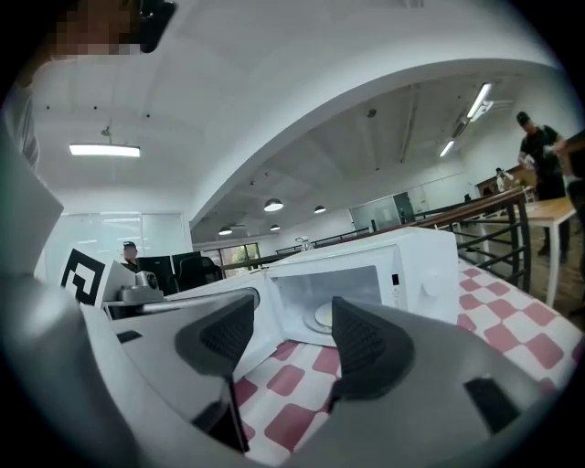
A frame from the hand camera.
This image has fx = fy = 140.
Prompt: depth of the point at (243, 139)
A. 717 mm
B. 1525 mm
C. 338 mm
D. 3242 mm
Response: B

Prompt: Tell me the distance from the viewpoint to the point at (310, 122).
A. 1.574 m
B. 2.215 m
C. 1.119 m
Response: C

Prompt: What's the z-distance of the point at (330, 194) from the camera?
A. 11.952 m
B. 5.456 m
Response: B

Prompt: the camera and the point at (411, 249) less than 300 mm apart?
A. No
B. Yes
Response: B

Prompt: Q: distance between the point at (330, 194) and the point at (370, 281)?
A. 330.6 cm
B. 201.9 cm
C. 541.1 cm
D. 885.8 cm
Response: C

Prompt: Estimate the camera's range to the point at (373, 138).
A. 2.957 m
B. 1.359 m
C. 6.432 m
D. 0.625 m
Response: A

